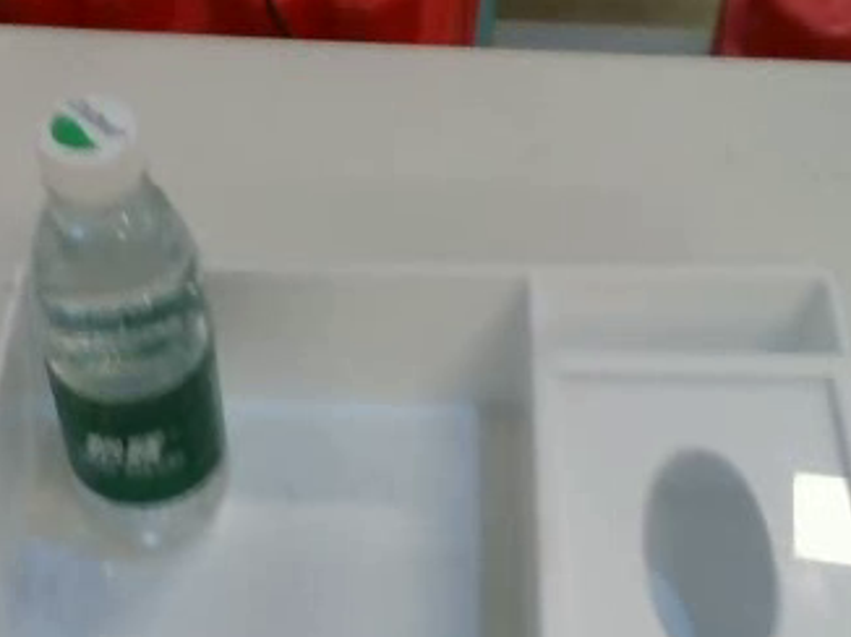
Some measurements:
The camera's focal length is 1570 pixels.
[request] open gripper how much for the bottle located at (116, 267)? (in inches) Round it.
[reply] 2 in
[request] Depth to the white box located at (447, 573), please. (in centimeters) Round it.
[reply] 59 cm
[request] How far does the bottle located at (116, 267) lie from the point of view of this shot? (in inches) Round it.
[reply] 20 in
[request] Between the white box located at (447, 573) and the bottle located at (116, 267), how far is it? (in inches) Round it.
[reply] 7 in
